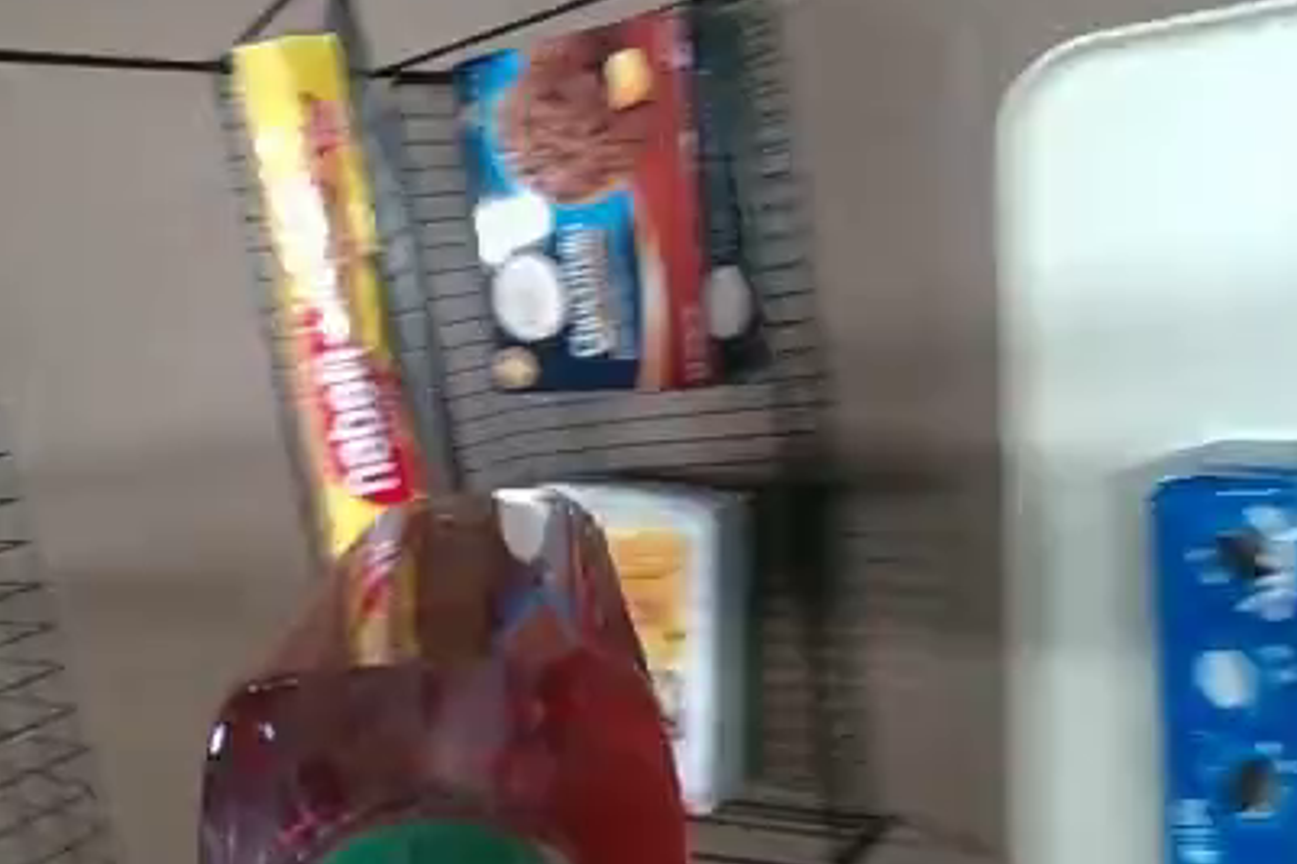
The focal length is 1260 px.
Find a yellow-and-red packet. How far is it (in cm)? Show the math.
Pixel: (286, 82)
Edges: (284, 302), (379, 284)
Apparent size = sqrt((379 - 284)^2 + (302 - 284)^2) = 97 px
Physical size: about 3.5 cm
Depth = focal length * physical size / apparent size = 1260 * 3.5 / 97 = 45.5 cm
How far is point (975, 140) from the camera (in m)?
0.506
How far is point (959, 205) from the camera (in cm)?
51.7
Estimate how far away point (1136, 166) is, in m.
0.474
